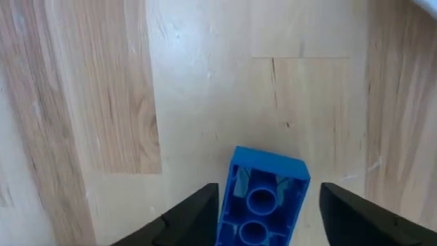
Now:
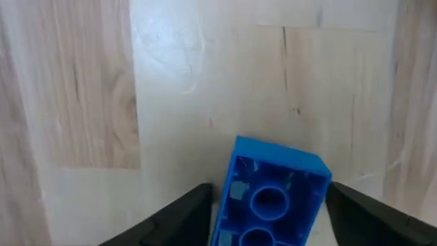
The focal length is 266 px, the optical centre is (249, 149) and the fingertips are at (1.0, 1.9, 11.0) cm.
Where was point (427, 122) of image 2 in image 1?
[400, 131]
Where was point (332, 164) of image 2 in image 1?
[319, 168]
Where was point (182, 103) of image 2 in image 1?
[192, 121]
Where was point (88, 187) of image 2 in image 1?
[121, 188]
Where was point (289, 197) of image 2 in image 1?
[278, 196]
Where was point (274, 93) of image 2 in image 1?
[266, 111]
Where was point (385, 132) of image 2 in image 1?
[363, 140]
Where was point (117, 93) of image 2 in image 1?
[141, 114]
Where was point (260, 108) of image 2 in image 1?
[255, 123]
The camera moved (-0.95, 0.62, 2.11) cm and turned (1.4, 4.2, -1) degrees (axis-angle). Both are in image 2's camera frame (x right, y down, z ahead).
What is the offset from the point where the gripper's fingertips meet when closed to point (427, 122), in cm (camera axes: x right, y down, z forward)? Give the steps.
Match in image 1: (400, 131)
Lens distortion: small
Corrected for the turn = (400, 131) rotated by (-1.4, -4.2, 1) degrees = (375, 140)
Shift in x = 375 − 427 = -52 px
Pixels from centre = 375 − 249 = 126 px
Depth = (focal length × move right − pixels from centre × move ahead) ÷ shift = (266 × (-0.95) − 126 × 2.11) ÷ (-52) = (-252.7 − 265.86) ÷ (-52) = -518.56 ÷ (-52) = 10.0 cm
Right of the camera = (x − centre x) × depth ÷ focal length = (427 − 249) × 10.0 ÷ 266 = 6.7 cm
Down from the camera = (y − centre y) × depth ÷ focal length = (122 − 149) × 10.0 ÷ 266 = -1.0 cm
From the fingertips = (right, down, depth) − fingertips = (6.7, -1.0, 10.0) − (1.0, 1.9, 11.0) = (5.7, -2.9, -1.0) cm
Between the fingers? no
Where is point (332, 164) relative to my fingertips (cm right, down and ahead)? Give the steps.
Match in image 1: (319, 168)
Lens distortion: small
Corrected for the turn = (319, 168) rotated by (-1.4, -4.2, 1) degrees = (298, 175)
Shift in x = 298 − 332 = -34 px
Pixels from centre = 298 − 249 = 49 px
Depth = (focal length × move right − pixels from centre × move ahead) ÷ shift = (266 × (-0.95) − 49 × 2.11) ÷ (-34) = (-252.7 − 103.39) ÷ (-34) = -356.09 ÷ (-34) = 10.5 cm
Right of the camera = (x − centre x) × depth ÷ focal length = (332 − 249) × 10.5 ÷ 266 = 3.3 cm
Down from the camera = (y − centre y) × depth ÷ focal length = (164 − 149) × 10.5 ÷ 266 = 0.6 cm
From the fingertips = (right, down, depth) − fingertips = (3.3, 0.6, 10.5) − (1.0, 1.9, 11.0) = (2.3, -1.3, -0.5) cm
Between the fingers? maybe
